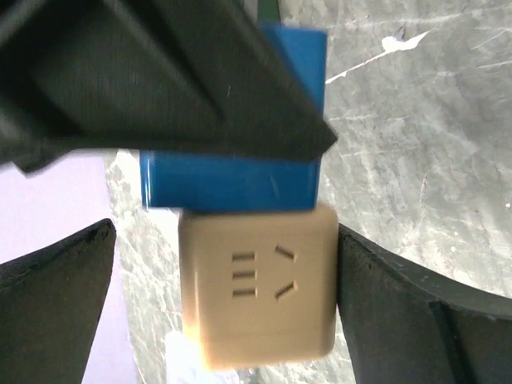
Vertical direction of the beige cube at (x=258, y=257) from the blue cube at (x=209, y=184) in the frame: down
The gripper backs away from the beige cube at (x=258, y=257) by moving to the left.
